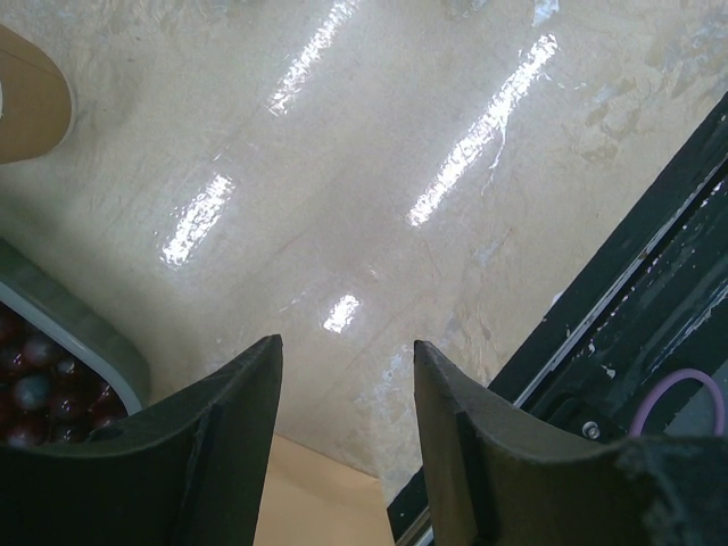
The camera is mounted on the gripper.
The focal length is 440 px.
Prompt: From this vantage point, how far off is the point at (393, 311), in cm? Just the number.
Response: 31.4

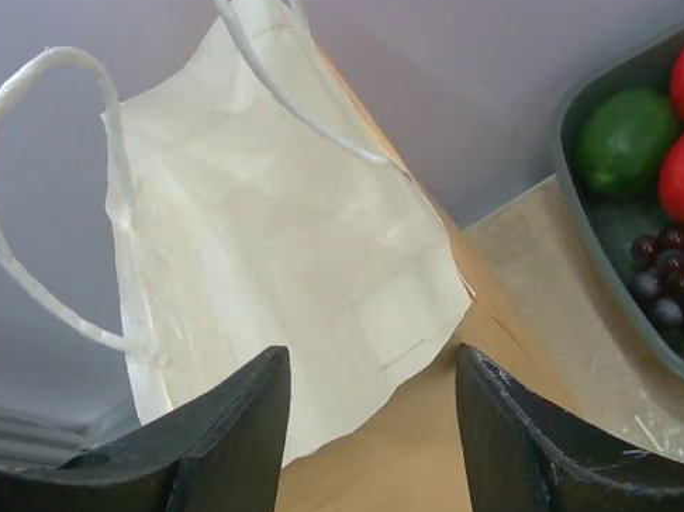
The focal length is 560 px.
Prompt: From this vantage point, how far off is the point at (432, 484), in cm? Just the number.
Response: 24.0

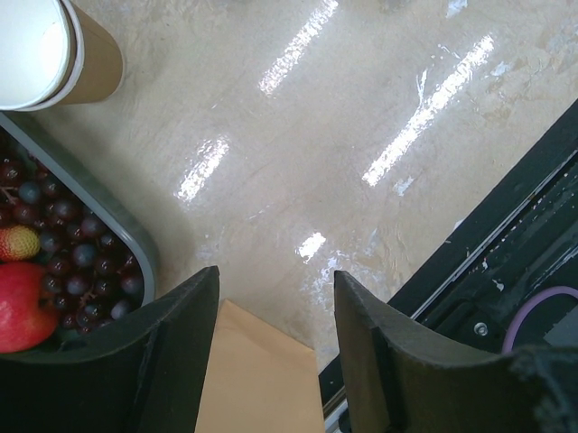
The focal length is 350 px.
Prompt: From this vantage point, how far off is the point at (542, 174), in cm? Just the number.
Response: 33.1

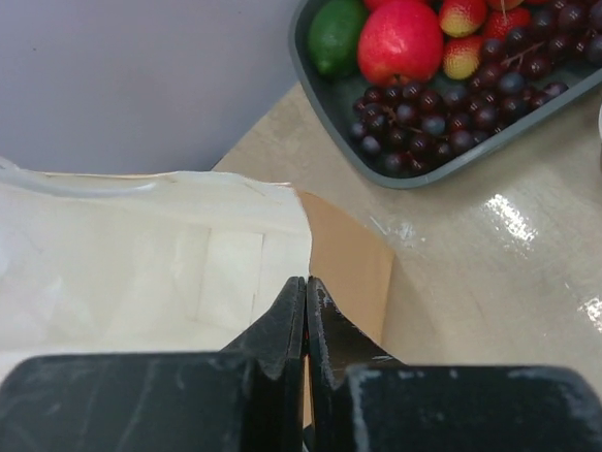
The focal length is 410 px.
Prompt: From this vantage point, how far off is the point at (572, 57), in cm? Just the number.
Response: 32.4

